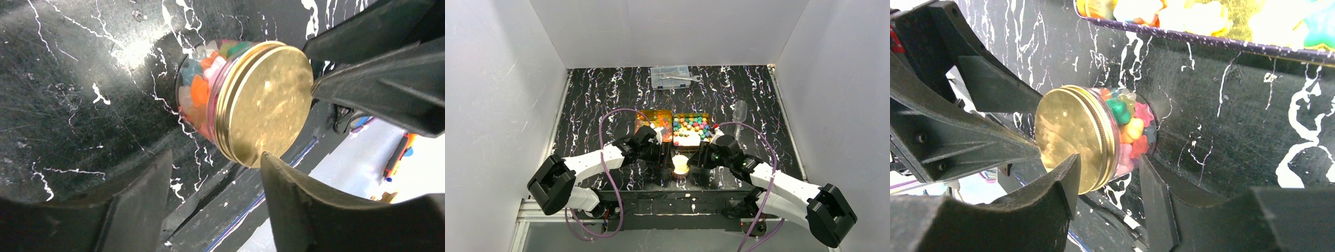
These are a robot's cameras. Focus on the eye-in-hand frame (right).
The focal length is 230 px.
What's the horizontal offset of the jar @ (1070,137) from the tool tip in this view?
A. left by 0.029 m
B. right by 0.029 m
A
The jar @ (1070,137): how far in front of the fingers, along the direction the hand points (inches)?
0.9 in
